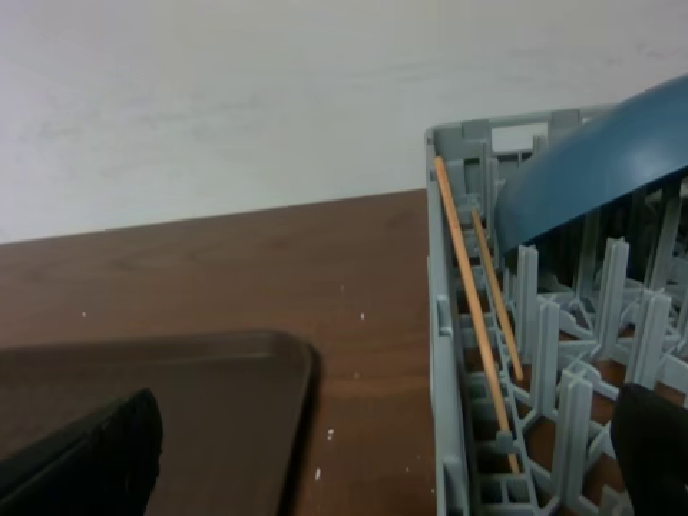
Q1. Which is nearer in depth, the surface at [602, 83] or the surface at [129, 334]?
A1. Of the surface at [602, 83] and the surface at [129, 334], the one in front from the camera's view is the surface at [129, 334].

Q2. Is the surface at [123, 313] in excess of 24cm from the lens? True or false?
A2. true

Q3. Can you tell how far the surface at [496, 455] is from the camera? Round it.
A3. By my estimate, the surface at [496, 455] is 25cm from the camera.

